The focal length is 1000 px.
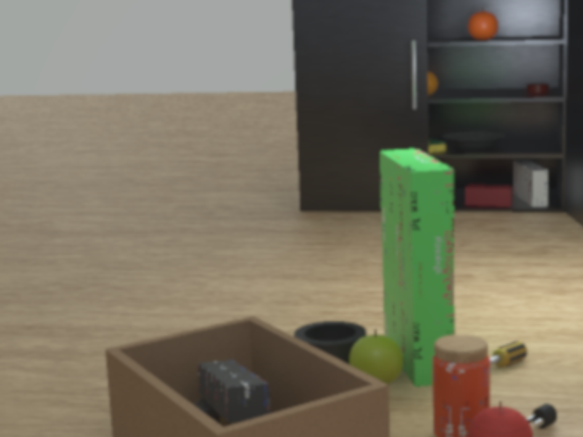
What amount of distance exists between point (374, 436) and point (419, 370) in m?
0.309

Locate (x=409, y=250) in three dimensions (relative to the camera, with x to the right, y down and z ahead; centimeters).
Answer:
(15.8, 4.3, 132.6)

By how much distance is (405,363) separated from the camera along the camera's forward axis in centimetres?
140.2

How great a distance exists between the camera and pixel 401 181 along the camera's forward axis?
1.345m

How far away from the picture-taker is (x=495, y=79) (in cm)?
259.0

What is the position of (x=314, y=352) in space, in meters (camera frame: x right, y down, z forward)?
(0.027, 0.155, 1.159)

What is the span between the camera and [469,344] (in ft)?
3.823

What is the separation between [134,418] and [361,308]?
0.633 metres

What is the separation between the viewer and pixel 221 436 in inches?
37.61

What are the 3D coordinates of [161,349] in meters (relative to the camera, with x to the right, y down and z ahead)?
(-0.158, 0.159, 1.232)

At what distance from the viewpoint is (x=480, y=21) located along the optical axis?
235.0cm

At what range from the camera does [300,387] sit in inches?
47.08

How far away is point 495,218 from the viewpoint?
233.8cm

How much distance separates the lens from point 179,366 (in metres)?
1.248
